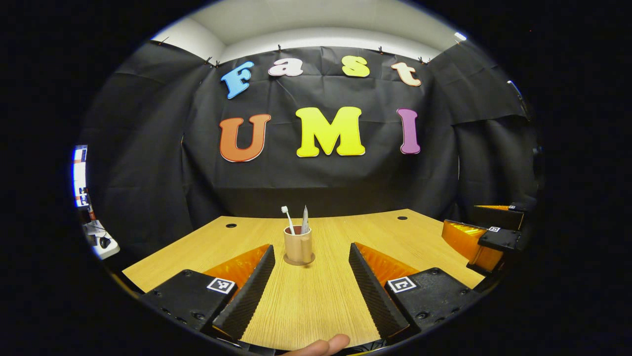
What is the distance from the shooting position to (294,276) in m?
0.310

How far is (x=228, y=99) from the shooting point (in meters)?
0.727

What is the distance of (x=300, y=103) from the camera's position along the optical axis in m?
0.759

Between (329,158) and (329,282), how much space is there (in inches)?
24.26

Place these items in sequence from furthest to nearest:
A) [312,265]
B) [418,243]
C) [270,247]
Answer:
1. [418,243]
2. [312,265]
3. [270,247]

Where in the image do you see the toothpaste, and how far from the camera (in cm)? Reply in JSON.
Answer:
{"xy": [305, 220], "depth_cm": 39.8}

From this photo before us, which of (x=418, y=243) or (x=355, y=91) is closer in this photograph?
(x=418, y=243)

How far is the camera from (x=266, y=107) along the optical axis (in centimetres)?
75.5

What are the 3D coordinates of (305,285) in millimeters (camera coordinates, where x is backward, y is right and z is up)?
(-277, -18, -257)

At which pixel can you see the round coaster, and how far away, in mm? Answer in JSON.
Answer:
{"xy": [299, 263], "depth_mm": 365}

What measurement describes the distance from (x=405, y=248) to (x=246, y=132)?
903mm

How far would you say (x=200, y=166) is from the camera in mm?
669

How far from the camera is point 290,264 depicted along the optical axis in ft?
1.194

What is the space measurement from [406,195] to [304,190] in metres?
0.563

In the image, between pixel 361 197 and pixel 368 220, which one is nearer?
pixel 368 220

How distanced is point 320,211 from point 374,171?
0.355m

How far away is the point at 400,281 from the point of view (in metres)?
0.065

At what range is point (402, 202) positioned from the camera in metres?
0.785

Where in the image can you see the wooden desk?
[316,306]

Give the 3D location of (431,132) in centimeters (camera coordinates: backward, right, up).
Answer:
(-67.7, 67.1, 31.9)
